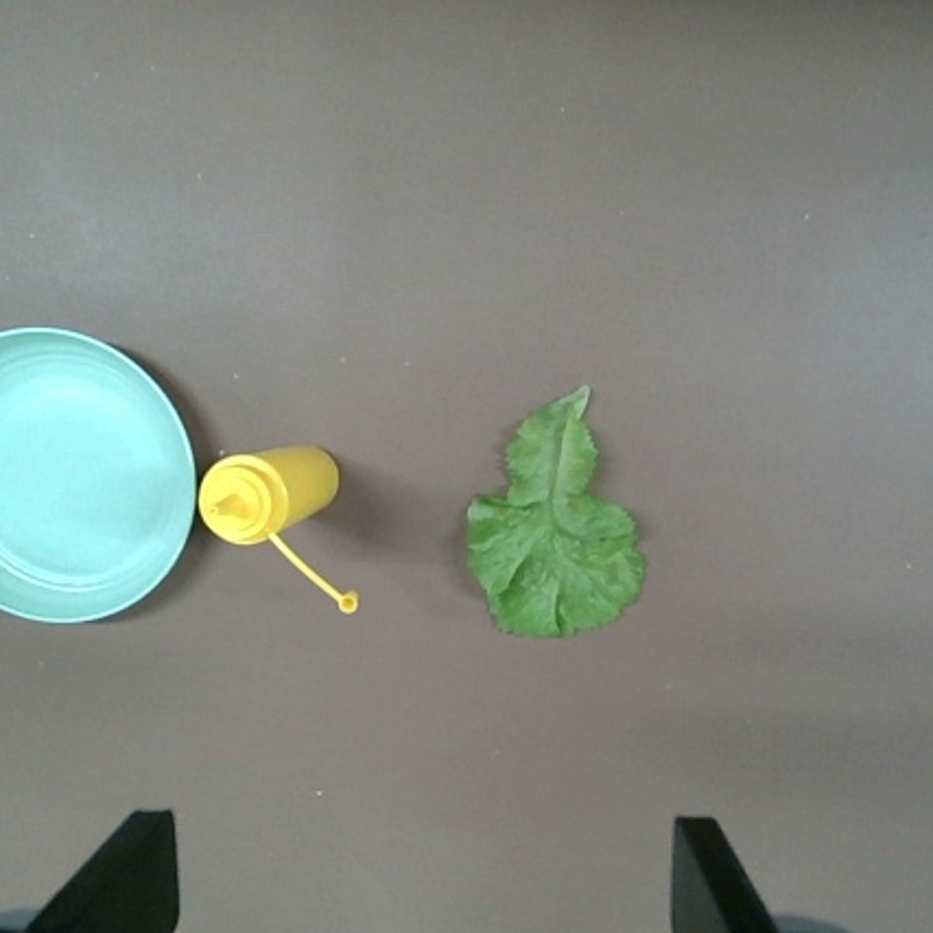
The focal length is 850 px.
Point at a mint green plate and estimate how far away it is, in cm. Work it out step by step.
Position in the image: (49, 449)
Edges: (50, 328), (50, 621)
Size in pixels = 621 - 328 = 293 px
True size ≈ 19.8 cm
Distance = focal length × true size / size in pixels = 850 × 19.8 / 293 = 57.4 cm
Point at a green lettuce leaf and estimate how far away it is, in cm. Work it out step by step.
Position in the image: (558, 562)
Edges: (515, 438), (581, 630)
Size in pixels = √((581 - 515)² + (630 - 438)²) = 203 px
True size ≈ 14.0 cm
Distance = focal length × true size / size in pixels = 850 × 14.0 / 203 = 58.6 cm
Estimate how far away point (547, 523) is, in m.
0.571
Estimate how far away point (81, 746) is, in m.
0.620
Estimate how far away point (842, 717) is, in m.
0.597
